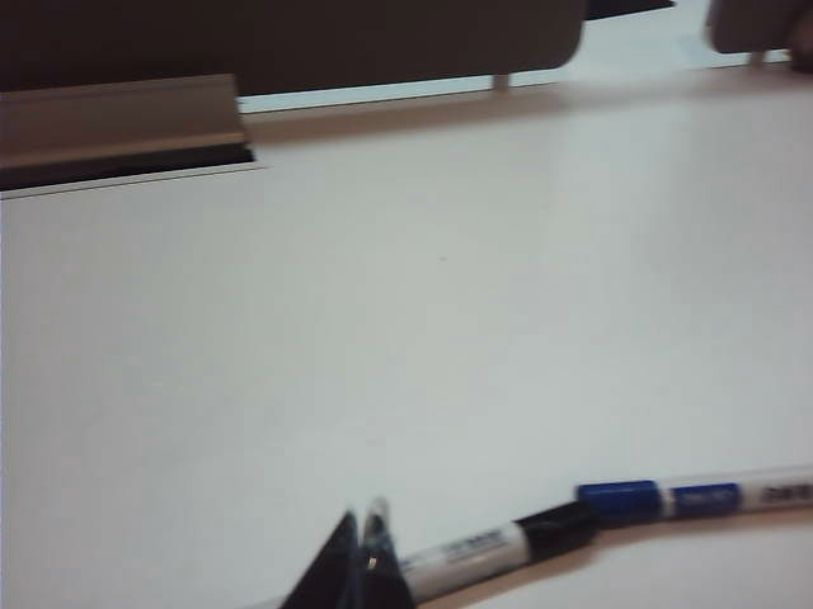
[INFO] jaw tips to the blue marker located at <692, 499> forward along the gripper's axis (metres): 0.099
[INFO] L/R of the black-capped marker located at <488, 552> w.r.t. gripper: right
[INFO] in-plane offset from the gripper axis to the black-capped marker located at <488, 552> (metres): right: 0.034 / down: 0.101
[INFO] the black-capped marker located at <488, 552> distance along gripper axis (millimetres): 76
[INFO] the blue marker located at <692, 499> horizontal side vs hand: right
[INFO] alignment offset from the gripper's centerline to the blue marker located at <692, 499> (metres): right: 0.117 / down: 0.098
